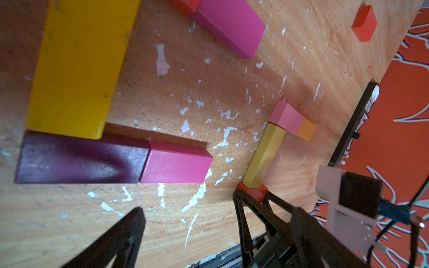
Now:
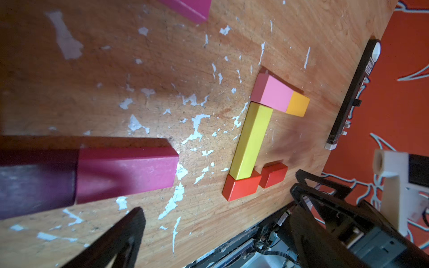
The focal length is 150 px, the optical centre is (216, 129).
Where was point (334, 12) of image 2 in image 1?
[342, 57]
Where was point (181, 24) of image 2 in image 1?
[231, 58]
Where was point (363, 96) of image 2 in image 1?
[362, 131]
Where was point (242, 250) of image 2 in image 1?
[238, 263]
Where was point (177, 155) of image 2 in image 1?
[208, 157]
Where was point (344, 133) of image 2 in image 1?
[343, 163]
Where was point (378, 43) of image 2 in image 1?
[377, 85]
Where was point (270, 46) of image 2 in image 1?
[290, 79]
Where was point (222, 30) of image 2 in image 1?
[257, 64]
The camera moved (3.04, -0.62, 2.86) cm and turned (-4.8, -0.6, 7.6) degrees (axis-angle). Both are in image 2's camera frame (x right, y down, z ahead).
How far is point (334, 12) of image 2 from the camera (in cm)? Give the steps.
In image 1: (342, 57)
Lens distortion: small, but non-square pixels can throw off triangulation
Estimated depth ≈ 21.9 cm
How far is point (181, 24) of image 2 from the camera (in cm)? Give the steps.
In image 1: (231, 58)
Lens distortion: small, but non-square pixels can throw off triangulation
Estimated depth ≈ 10.3 cm
